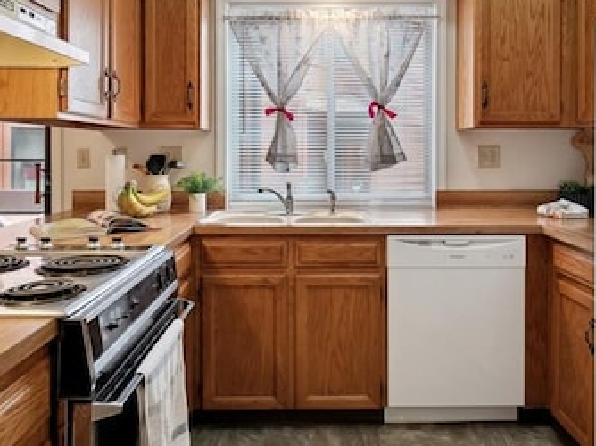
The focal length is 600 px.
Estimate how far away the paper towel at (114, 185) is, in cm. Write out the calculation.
Edge pixels: (115, 153), (114, 211)
Physical span: about 27.8 cm
Apparent span = sqrt((115 - 114)^2 + (211 - 153)^2) = 58 px
Distance = focal length * physical span / apparent span = 600 * 27.8 / 58 = 287.6 cm
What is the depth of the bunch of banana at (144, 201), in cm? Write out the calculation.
Edge pixels: (118, 197), (170, 204)
Physical span: about 24.3 cm
Apparent span = sqrt((170 - 118)^2 + (204 - 197)^2) = 52 px
Distance = focal length * physical span / apparent span = 600 * 24.3 / 52 = 280.4 cm
